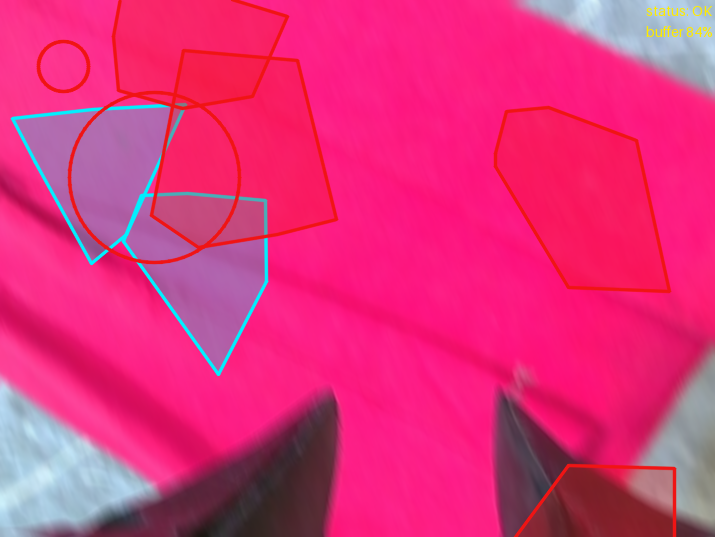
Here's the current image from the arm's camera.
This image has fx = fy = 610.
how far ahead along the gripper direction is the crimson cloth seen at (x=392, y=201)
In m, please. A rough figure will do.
Approximately 0.11 m.
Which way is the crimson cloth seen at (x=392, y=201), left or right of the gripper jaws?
Left.
